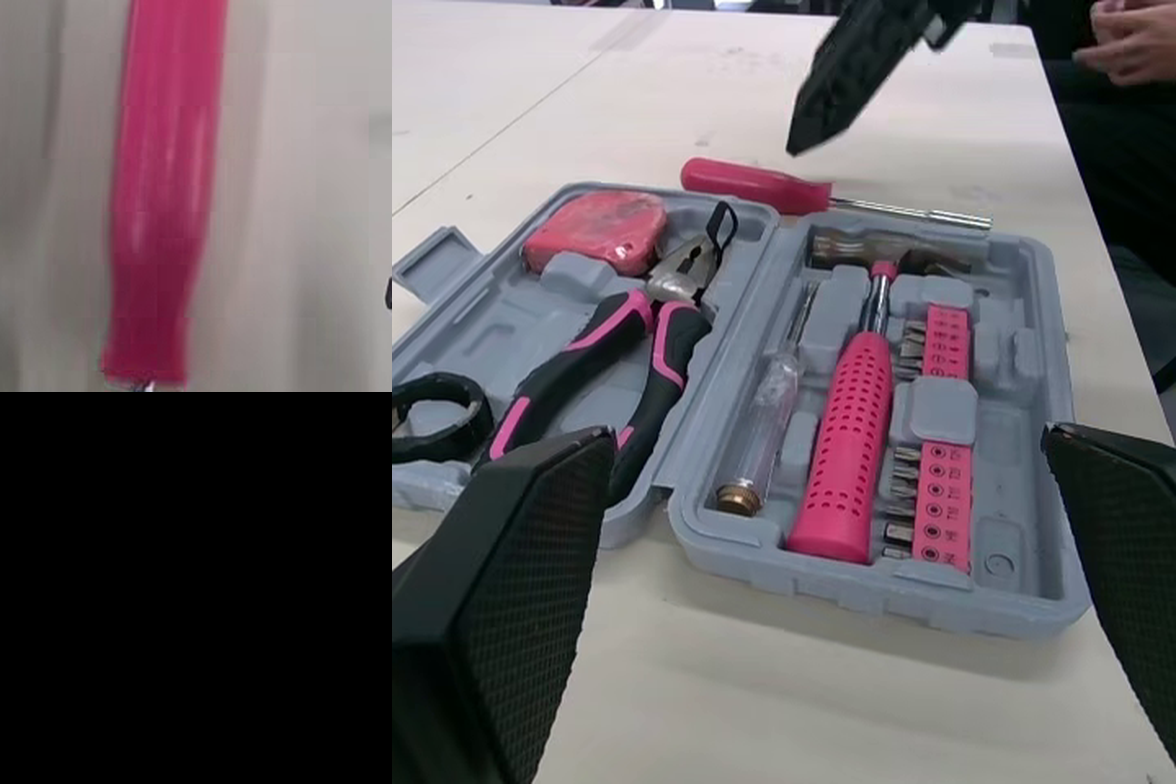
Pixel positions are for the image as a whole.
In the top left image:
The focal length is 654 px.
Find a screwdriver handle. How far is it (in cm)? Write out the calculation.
Pixel: (164, 239)
Edge pixels: (114, 164), (213, 173)
Apparent size = √((213 − 114)² + (173 − 164)²) = 99 px
True size ≈ 2.0 cm
Distance = focal length × true size ÷ apparent size = 654 × 2.0 ÷ 99 = 13.2 cm
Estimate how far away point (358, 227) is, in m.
0.142
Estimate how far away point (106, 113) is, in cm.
14.6
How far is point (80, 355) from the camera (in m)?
0.142
